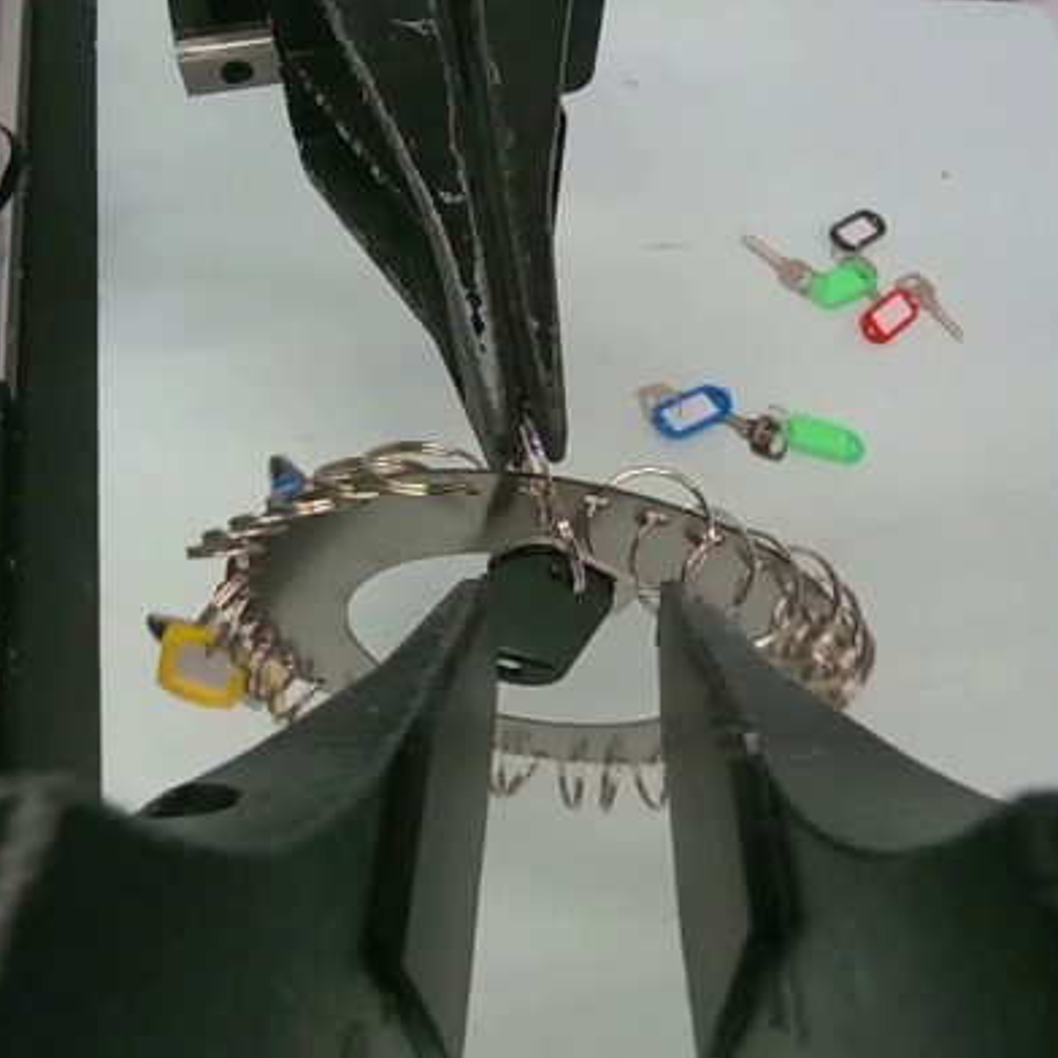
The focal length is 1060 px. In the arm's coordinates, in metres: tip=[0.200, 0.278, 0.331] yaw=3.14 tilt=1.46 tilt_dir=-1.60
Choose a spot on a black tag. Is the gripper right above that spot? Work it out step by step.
Black tag: pixel (529, 593)
Going straight down, the gripper lands at: (412, 956)
Error right in the image ≈ 0.000 m
Error up in the image ≈ 0.020 m
Image right, in the arm's axes = (cos(yaw), sin(yaw)) = (cos(3.14), sin(3.14)) = (-1.000, 0.002)
Image up, in the arm's axes = (-sin(yaw), cos(yaw)) = (-0.002, -1.000)
Move = error right * image right + error up * image up = 0.000 * (-1.000, 0.002) + 0.020 * (-0.002, -1.000) = (0.000, -0.020) m
New position = tip + move = (0.200, 0.278) + (0.000, -0.020) = (0.200, 0.258) m
Length of the move = sqrt(0.000^2 + (-0.020)^2) = 0.02000 m
Lined up (within 0.02 m)? 0.02000 >= 0.02, so no
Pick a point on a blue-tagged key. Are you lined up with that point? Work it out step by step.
Blue-tagged key: pixel (702, 407)
Going straight down, the gripper lands at: (412, 956)
Error right in the image ≈ 0.130 m
Error up in the image ≈ 0.273 m
Image right, in the arm's axes = (cos(yaw), sin(yaw)) = (cos(3.14), sin(3.14)) = (-1.000, 0.002)
Image up, in the arm's axes = (-sin(yaw), cos(yaw)) = (-0.002, -1.000)
Move = error right * image right + error up * image up = 0.130 * (-1.000, 0.002) + 0.273 * (-0.002, -1.000) = (-0.131, -0.273) m
New position = tip + move = (0.200, 0.278) + (-0.131, -0.273) = (0.069, 0.005) m
Length of the move = sqrt((-0.131)^2 + (-0.273)^2) = 0.303 m
Lined up (within 0.02 m)? 0.303 >= 0.02, so no
